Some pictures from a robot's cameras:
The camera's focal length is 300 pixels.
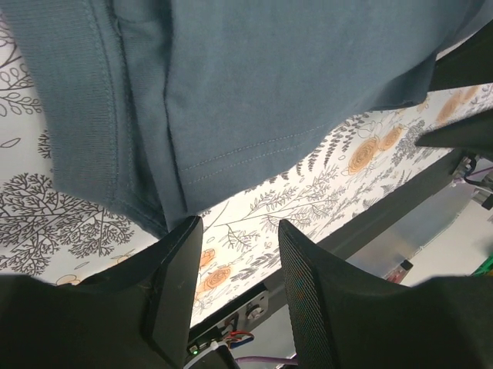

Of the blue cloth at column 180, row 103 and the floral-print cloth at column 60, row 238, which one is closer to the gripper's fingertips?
the blue cloth
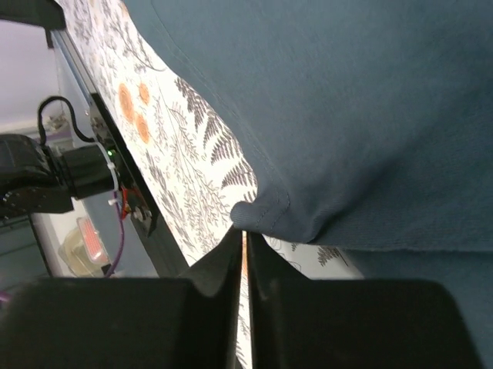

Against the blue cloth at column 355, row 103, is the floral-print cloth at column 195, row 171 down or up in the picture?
down
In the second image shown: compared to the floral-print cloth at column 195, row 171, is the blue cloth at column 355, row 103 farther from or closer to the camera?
closer
